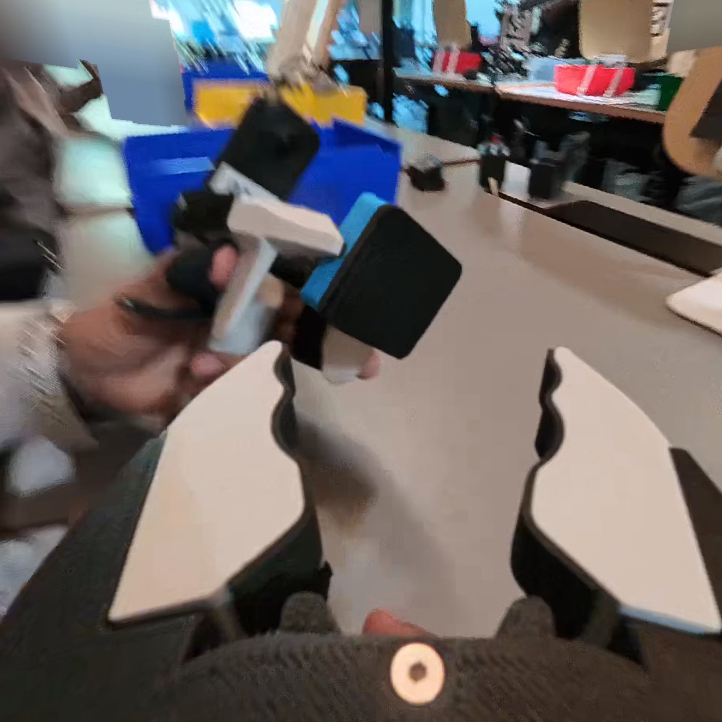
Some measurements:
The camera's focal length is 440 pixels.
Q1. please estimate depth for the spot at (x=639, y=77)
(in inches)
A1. 75.0 inches

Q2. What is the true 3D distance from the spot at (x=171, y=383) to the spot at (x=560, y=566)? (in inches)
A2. 9.2 inches

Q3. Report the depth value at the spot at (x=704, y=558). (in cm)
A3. 6.1 centimeters

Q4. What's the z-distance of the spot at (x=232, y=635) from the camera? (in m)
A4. 0.067 meters

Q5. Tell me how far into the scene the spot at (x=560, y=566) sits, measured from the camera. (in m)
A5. 0.063 meters

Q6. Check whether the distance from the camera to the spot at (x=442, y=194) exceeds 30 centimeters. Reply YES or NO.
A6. YES

